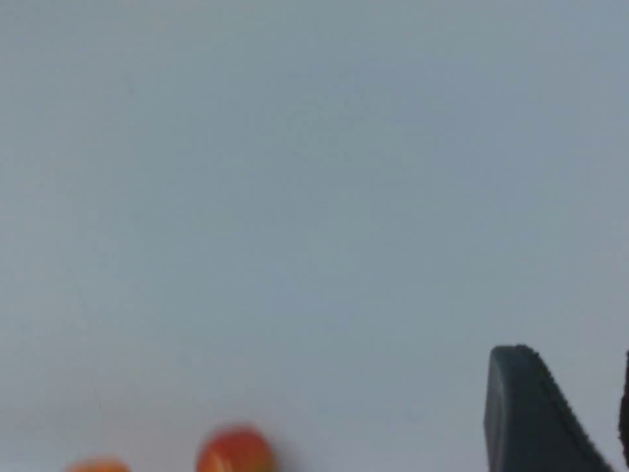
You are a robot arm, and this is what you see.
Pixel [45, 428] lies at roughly 50.5 centimetres from the camera.
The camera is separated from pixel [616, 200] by 42.2 centimetres.
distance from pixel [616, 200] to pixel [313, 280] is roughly 22.9 centimetres
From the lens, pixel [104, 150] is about 45.6 centimetres away.
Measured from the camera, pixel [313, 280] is 45.8 centimetres away.
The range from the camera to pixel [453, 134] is 42.7 centimetres.
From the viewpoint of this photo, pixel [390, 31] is 41.8 centimetres away.
